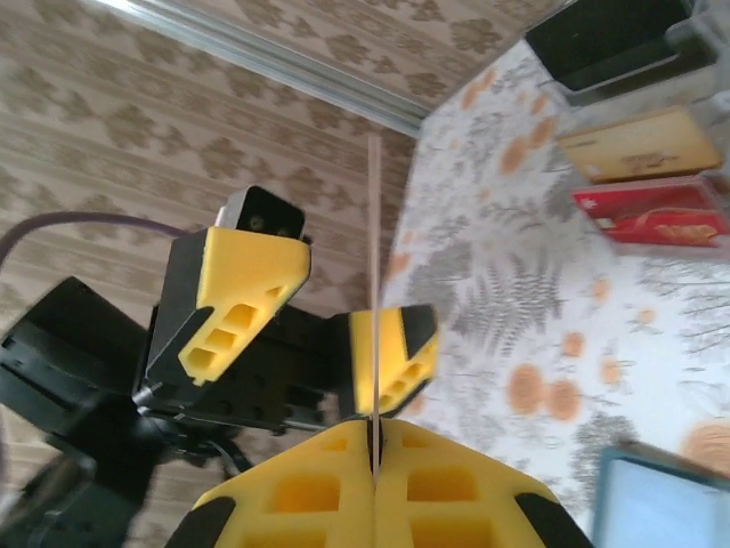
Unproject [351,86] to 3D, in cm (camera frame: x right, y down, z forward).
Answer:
(-2.7, -31.1, 73.7)

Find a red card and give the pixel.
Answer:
(657, 212)

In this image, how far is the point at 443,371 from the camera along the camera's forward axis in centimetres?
47.0

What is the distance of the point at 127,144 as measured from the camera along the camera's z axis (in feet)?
2.123

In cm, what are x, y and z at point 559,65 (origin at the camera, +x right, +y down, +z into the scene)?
(11.0, -12.0, 25.4)

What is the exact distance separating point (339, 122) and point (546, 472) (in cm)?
62.5

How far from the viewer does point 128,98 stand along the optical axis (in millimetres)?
651

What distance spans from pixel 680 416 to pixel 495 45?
51.3cm

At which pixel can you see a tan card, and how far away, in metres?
(640, 144), 0.228 metres

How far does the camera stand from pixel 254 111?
2.337 feet

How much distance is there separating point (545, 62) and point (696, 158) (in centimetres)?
10.1

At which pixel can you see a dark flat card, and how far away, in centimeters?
[605, 35], 21.8 centimeters

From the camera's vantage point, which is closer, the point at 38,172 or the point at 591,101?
the point at 591,101

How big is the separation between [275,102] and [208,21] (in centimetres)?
14.8

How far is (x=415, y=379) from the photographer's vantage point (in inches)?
8.56

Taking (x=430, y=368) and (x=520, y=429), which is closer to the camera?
(x=430, y=368)

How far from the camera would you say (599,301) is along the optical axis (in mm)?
306

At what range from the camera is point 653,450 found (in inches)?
9.61

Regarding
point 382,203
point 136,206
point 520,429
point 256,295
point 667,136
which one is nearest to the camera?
point 256,295

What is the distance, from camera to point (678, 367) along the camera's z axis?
0.244 metres
